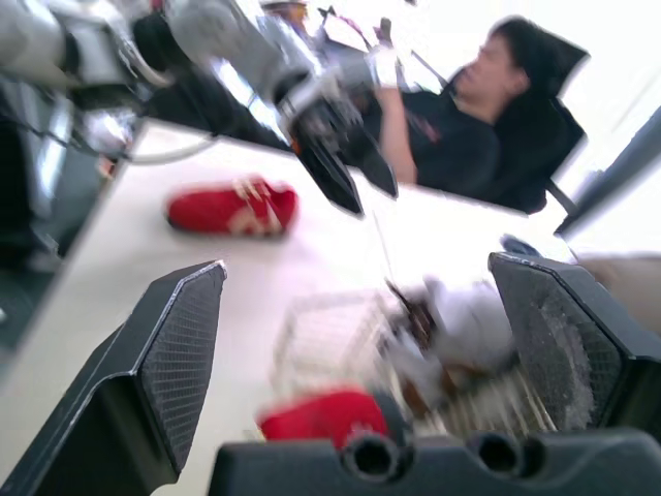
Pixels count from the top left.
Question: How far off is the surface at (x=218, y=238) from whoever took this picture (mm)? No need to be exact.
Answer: 513 mm

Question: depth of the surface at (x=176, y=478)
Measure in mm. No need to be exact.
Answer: 72 mm

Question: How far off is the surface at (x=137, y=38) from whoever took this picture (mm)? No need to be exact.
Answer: 341 mm

